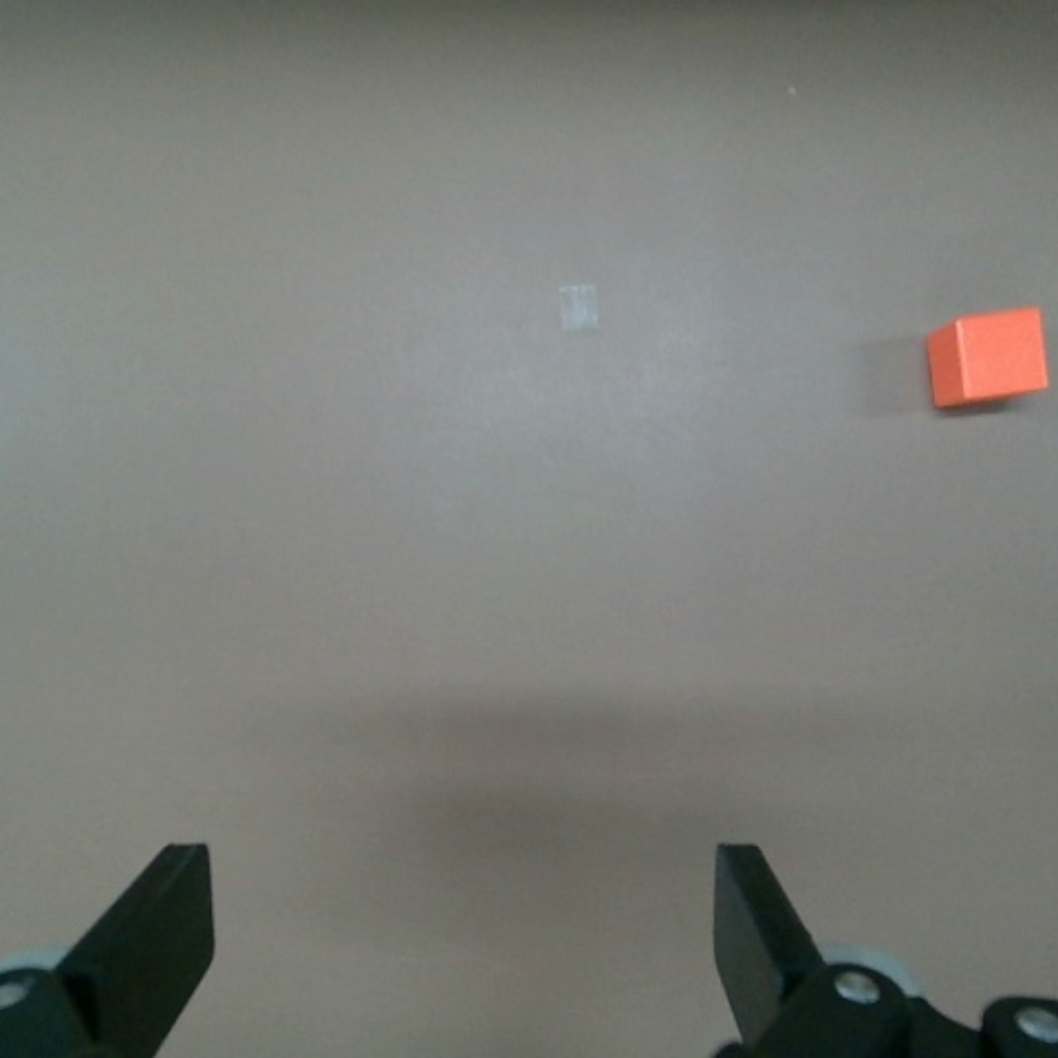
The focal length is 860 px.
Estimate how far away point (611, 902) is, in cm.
58.4
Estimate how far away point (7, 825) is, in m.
0.623
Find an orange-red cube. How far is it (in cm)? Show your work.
Location: (986, 358)
Endpoints: (978, 314), (993, 401)
Apparent size = √((993 - 978)² + (401 - 314)²) = 88 px
Physical size ≈ 5.2 cm
Distance from the camera = focal length × physical size / apparent size = 860 × 5.2 / 88 = 50.8 cm
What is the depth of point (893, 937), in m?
0.568
